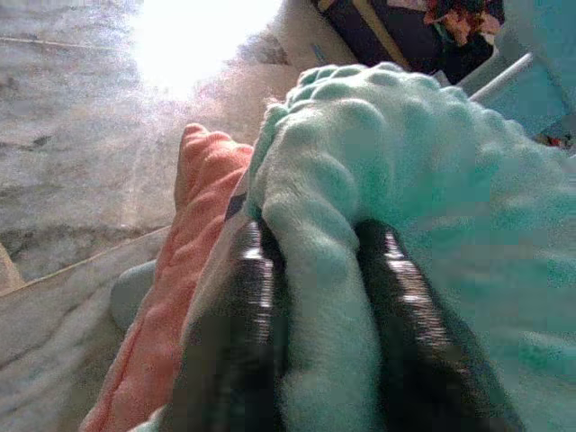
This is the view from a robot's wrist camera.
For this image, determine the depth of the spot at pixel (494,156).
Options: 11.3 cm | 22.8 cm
11.3 cm

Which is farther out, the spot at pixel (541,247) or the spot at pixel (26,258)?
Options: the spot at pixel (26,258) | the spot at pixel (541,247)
the spot at pixel (26,258)

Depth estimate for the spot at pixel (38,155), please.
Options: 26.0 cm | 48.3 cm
48.3 cm

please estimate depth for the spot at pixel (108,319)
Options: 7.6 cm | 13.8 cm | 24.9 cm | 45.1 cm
45.1 cm

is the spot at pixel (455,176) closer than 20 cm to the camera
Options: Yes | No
Yes

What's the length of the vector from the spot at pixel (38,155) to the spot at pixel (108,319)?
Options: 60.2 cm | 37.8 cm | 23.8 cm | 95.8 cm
23.8 cm

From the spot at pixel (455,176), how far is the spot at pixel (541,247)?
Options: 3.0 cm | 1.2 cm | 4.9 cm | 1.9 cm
3.0 cm

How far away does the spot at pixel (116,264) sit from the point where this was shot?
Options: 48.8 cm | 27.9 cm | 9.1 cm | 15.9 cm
48.8 cm

